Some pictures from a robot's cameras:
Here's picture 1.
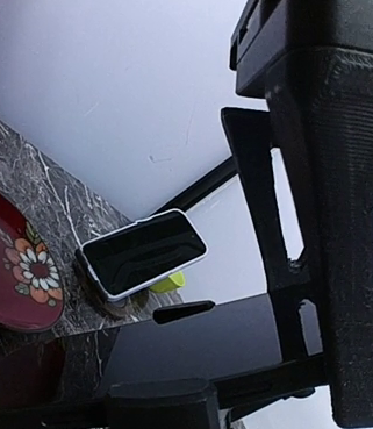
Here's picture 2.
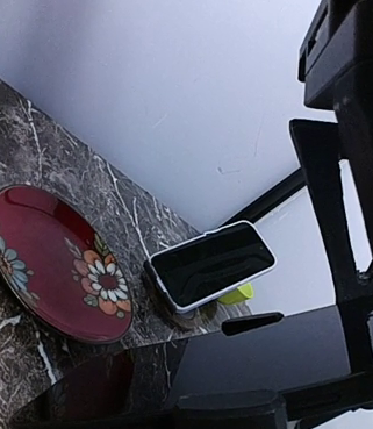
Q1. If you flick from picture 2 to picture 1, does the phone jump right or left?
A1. left

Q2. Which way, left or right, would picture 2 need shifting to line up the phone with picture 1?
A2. left

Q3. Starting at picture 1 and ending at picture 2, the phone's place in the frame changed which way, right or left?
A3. right

